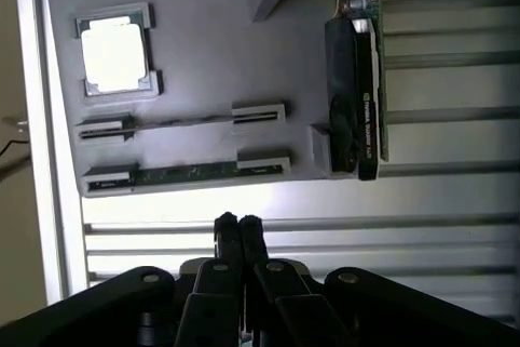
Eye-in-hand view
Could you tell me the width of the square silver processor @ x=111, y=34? 4.5 centimeters
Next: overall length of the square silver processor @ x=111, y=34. 6.4 centimeters
